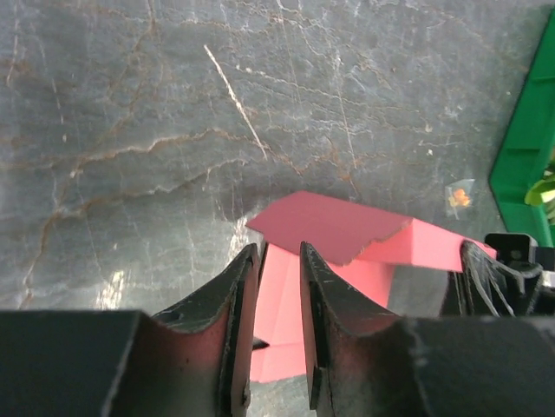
[INFO] point [368, 195] depth from viewpoint: 28.1 cm
[INFO] point [186, 292] depth from viewpoint: 18.3 cm
[INFO] point [398, 23] depth from viewpoint: 27.2 cm
